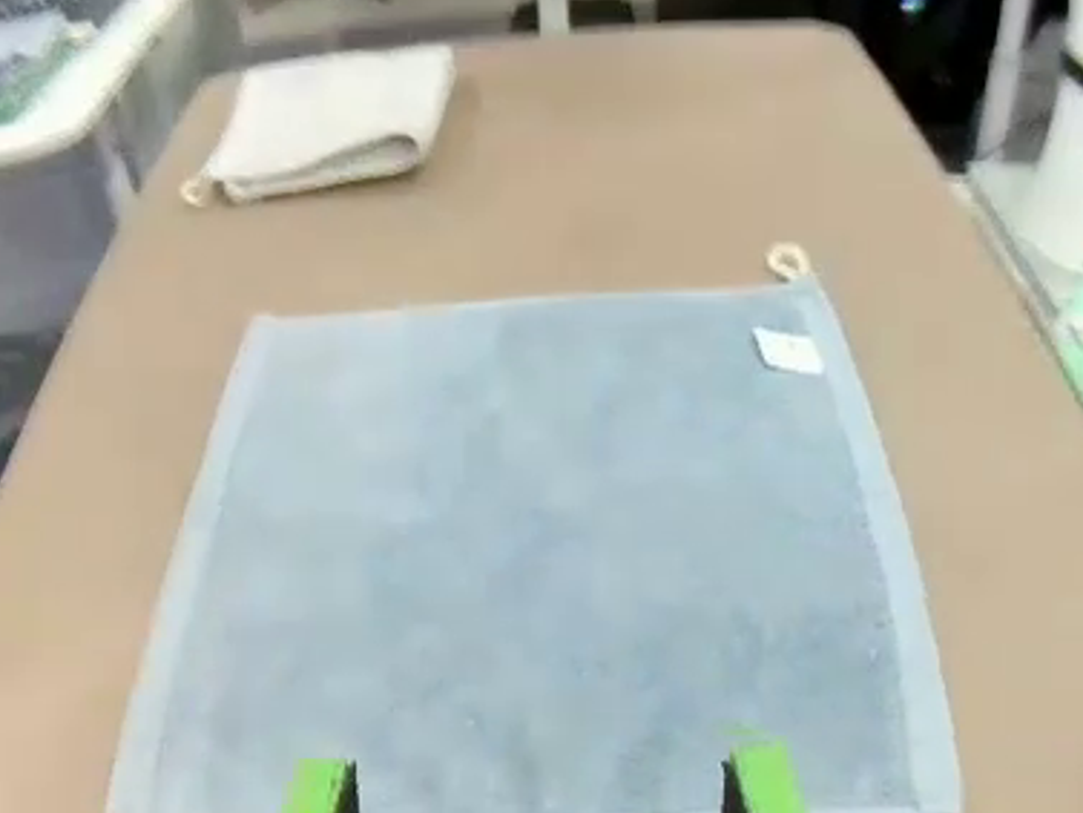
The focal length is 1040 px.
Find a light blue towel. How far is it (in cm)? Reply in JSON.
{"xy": [509, 555], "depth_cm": 47.2}
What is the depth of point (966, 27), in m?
2.019
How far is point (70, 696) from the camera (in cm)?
43.7
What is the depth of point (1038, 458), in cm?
48.8
